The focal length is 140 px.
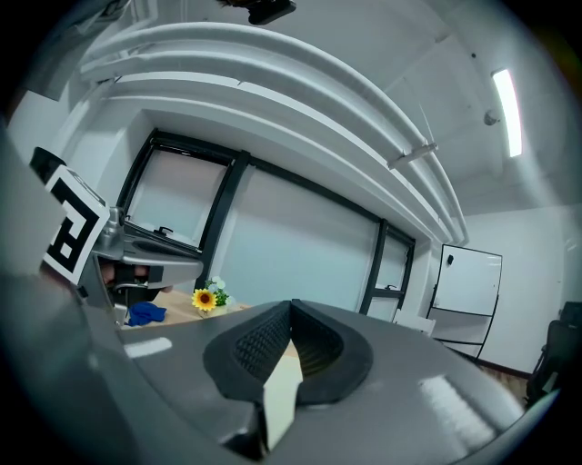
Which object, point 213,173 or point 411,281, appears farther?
point 411,281

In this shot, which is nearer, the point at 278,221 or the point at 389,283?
the point at 278,221

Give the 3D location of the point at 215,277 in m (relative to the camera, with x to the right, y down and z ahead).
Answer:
(-0.319, 0.189, 0.529)

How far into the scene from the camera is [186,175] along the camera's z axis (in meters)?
0.89

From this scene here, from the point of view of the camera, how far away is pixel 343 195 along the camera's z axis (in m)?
1.26

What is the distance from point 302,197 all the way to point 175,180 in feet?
3.53

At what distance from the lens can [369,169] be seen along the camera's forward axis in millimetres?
1041

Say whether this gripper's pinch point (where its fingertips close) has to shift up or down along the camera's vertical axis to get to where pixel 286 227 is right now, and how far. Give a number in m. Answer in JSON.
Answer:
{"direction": "up", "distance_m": 0.102}

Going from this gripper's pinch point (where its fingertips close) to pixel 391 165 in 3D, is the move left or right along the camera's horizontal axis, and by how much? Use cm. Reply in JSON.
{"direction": "right", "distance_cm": 79.4}

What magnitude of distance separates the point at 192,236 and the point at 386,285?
7.215 feet

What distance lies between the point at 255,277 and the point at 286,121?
1.21 metres

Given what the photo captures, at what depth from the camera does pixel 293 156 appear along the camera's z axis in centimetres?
90.8

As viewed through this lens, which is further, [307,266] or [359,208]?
[359,208]

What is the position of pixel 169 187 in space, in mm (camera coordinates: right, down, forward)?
(-955, -362, 843)

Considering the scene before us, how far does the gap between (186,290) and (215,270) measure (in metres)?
0.28

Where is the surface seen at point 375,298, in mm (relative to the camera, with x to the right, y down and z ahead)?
(1049, 811, 1452)

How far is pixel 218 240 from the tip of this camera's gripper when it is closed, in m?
1.00

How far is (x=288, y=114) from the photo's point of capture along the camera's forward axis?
77.0cm

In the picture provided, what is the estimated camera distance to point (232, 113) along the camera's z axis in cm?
70.5

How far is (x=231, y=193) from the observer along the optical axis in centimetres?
94.3

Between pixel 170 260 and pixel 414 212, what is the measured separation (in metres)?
2.04

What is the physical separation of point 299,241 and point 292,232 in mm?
97

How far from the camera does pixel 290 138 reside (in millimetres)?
833

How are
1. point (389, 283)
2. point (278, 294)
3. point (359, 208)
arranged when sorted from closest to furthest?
point (278, 294) → point (359, 208) → point (389, 283)

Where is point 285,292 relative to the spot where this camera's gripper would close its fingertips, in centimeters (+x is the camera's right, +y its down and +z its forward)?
(-3.3, 46.3, 102.0)

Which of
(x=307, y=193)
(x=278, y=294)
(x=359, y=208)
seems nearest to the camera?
(x=278, y=294)

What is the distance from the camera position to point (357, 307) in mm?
1377
